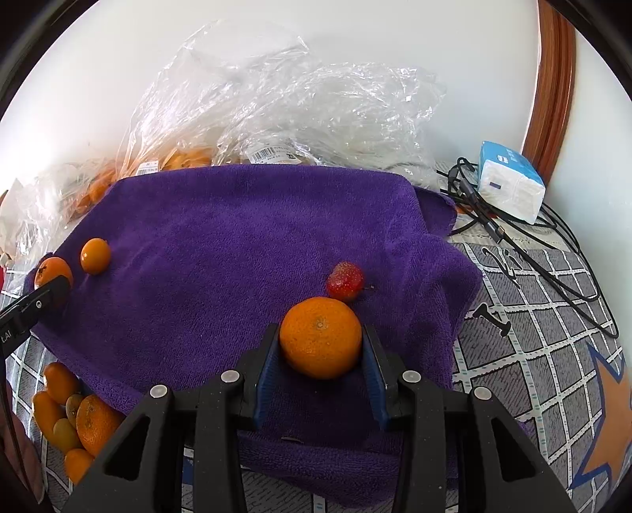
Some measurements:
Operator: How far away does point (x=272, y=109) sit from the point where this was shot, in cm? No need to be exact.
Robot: 25 cm.
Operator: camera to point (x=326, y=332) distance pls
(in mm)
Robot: 101 mm.
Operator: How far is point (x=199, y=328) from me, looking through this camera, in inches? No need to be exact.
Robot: 5 in.
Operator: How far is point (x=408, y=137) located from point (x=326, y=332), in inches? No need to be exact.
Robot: 10 in.
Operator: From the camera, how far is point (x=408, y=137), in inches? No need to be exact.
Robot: 10 in.
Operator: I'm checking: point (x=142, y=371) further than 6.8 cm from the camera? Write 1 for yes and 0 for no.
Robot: 1
